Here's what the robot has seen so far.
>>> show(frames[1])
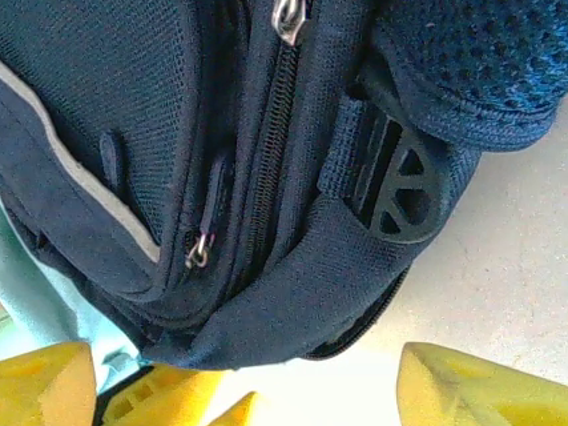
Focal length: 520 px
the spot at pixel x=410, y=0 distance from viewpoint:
10.6 cm.
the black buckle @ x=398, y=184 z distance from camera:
12.0 cm.
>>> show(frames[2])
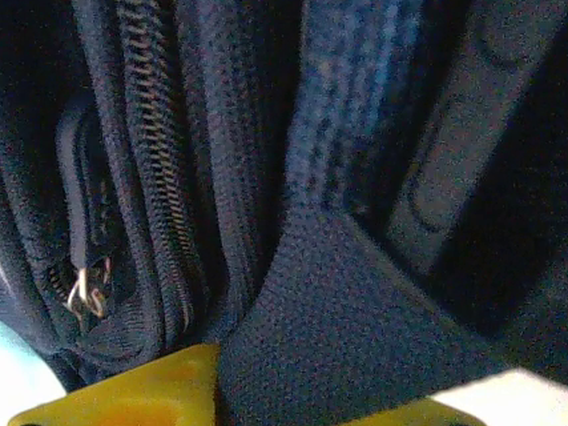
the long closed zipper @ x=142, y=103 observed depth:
6.0 cm.
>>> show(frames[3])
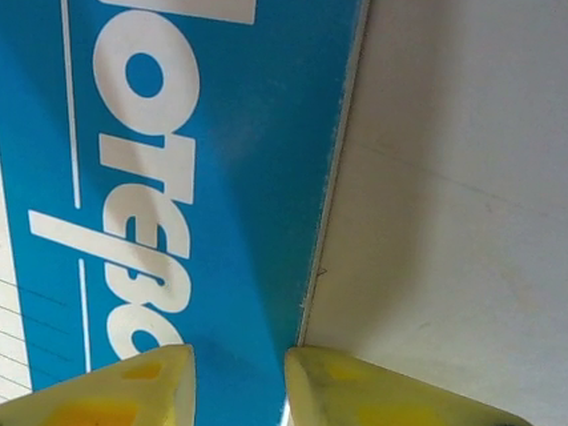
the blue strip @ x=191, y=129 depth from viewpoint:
7.7 cm.
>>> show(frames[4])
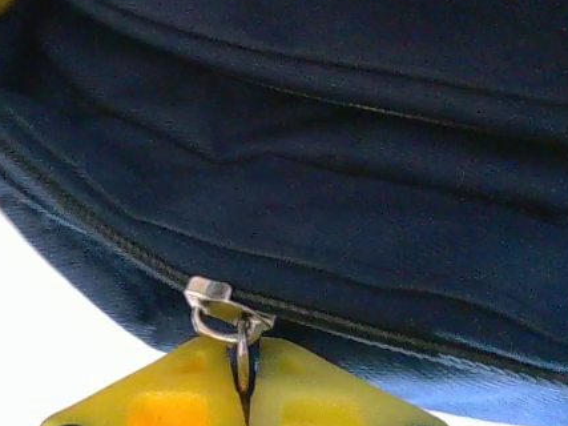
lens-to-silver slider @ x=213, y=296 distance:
9.0 cm.
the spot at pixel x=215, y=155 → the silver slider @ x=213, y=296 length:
4.4 cm.
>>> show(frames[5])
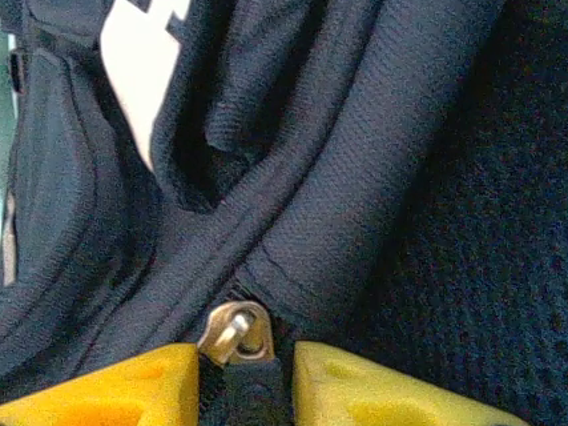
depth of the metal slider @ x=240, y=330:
8.8 cm.
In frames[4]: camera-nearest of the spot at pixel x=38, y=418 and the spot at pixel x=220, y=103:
The spot at pixel x=220, y=103.
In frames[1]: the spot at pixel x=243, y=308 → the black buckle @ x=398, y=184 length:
8.1 cm.
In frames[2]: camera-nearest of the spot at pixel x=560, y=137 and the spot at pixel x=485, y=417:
The spot at pixel x=560, y=137.
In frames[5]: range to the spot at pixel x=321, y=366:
8.3 cm.
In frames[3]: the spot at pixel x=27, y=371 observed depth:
12.2 cm.
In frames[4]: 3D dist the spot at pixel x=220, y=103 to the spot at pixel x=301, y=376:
7.2 cm.
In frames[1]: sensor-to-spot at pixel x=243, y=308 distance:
17.9 cm.
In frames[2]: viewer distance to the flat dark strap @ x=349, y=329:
5.5 cm.
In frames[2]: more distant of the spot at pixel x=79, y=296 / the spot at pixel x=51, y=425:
The spot at pixel x=79, y=296.
